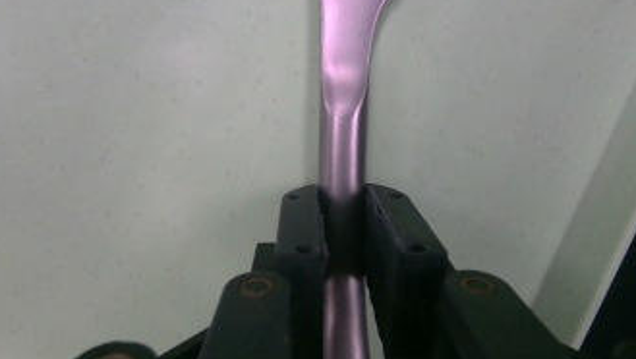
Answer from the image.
Need depth of the knife at (343, 105) from the camera. Reply in plain English.
Maybe 9.1 centimeters.
What is the direct line distance between point (358, 53) and the knife at (343, 105)? Reply in plain English.
Looks like 1.1 centimeters.
How far off is point (68, 358) from whoever took this picture? Reply in plain English.
10.4 centimeters from the camera.
Work out how far point (358, 122) is from the camera's viewpoint. Reply in plain English.
Point (358, 122) sits about 9.5 centimeters away.
Quick one: depth of point (358, 53)? Reply in plain English.
I'd say 8.9 centimeters.
Please tell me the depth of point (447, 178) as seen from the camera. Reply in plain English.
That's 11.1 centimeters.
